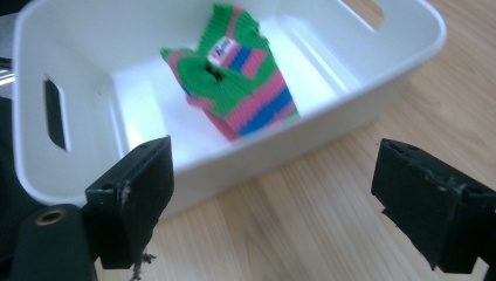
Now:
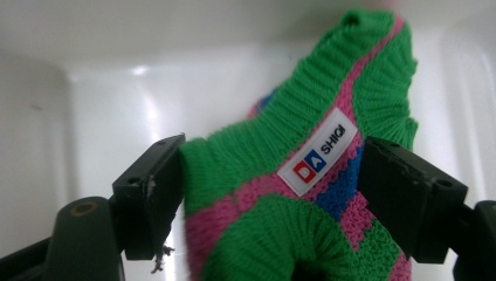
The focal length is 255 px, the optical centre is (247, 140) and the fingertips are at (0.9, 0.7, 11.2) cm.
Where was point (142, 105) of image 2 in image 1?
[148, 88]
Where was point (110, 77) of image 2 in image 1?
[129, 76]
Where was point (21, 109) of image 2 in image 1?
[92, 94]
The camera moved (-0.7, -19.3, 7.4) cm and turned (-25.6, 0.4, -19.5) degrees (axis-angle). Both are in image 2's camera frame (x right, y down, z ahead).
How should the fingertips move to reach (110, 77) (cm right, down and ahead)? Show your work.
In image 1: (129, 76)
Lens distortion: small
Corrected for the turn = (129, 76) rotated by (25.6, -0.4, 19.5) degrees = (150, -124)
Disparity in y = -124 - 77 = -201 px
Pixels from centre = -124 - 140 = -264 px
Depth = (focal length * move down - pixels from centre * move ahead) / disparity = (255 * (-19.3) - (-264) * 7.4) / (-201) = (-4921.5 - (-1953.6)) / (-201) = -2967.9 / (-201) = 14.8 cm
Right of the camera = (x - centre x) * depth / focal length = (110 - 247) * 14.8 / 255 = -8.0 cm
Down from the camera = (y - centre y) * depth / focal length = (77 - 140) * 14.8 / 255 = -3.7 cm
Offset = (right, down, depth) - fingertips = (-8.0, -3.7, 14.8) - (0.9, 0.7, 11.2) = (-8.9, -4.4, 3.6) cm
Between the fingers? no
